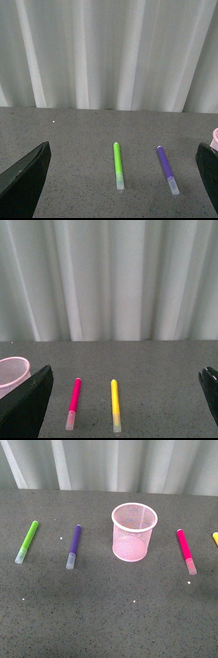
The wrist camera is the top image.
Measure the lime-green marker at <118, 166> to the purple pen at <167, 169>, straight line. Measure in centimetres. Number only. 12
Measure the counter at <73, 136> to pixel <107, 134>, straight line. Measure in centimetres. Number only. 10
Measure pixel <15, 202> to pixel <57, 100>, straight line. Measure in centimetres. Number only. 62
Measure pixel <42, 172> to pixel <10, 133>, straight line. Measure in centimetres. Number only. 50
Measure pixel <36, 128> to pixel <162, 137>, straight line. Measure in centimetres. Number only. 38
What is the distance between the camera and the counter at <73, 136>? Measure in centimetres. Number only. 52
